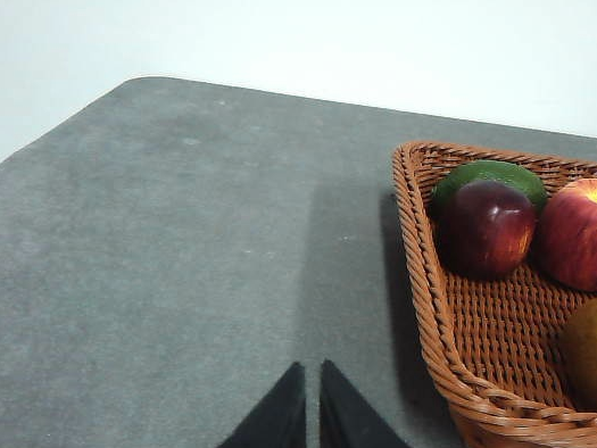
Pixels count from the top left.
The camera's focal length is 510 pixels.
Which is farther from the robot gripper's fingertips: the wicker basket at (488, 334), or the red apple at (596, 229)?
The red apple.
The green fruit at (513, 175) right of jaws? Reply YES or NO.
YES.
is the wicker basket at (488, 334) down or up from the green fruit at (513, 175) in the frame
Down.
